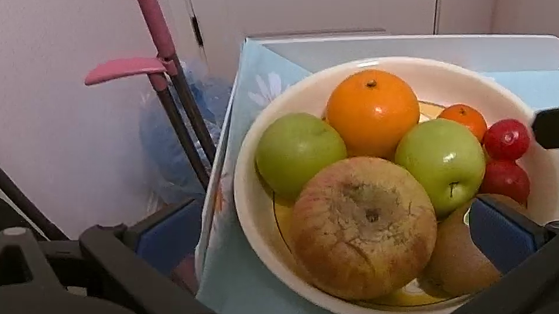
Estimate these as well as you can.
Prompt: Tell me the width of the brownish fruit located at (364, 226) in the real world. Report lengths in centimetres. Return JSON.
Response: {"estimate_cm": 7.0}

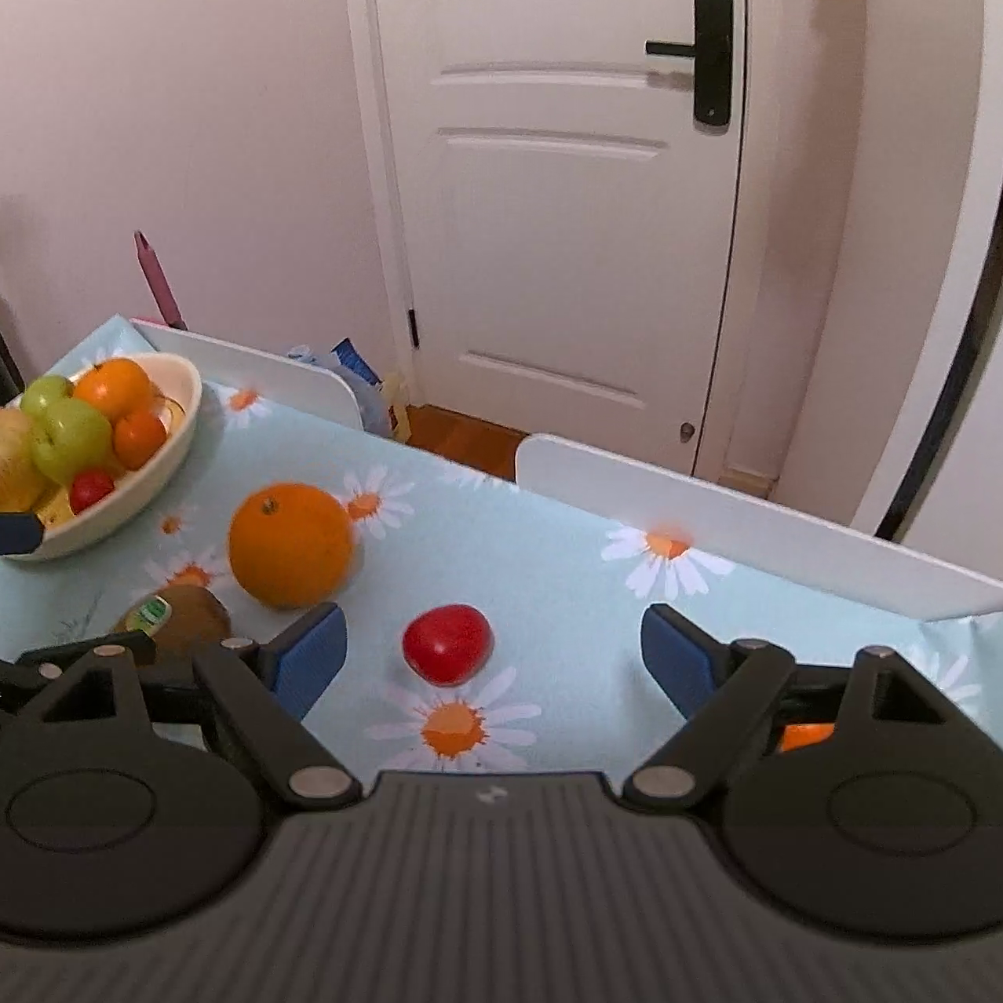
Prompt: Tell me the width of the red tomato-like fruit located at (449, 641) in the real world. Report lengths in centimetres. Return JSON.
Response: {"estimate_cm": 3.4}

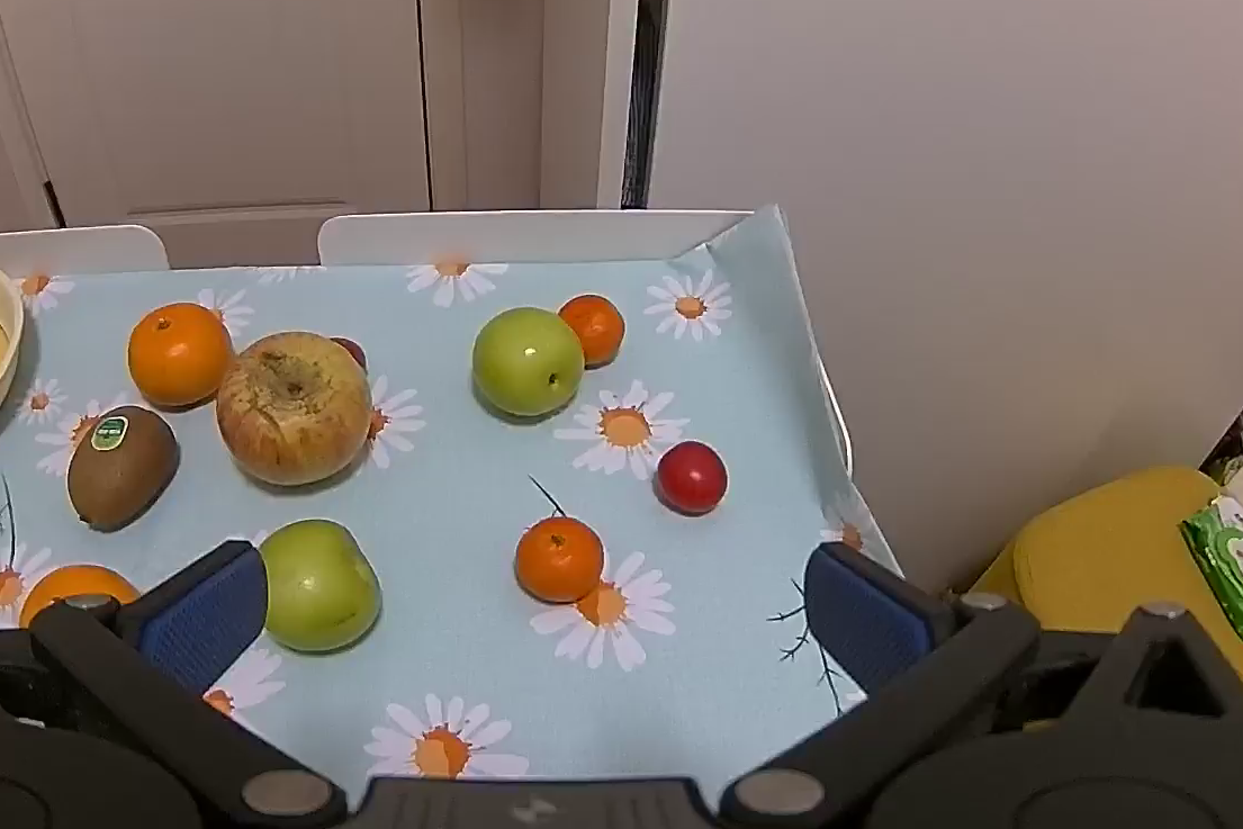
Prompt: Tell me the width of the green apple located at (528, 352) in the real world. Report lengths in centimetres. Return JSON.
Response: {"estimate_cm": 5.5}

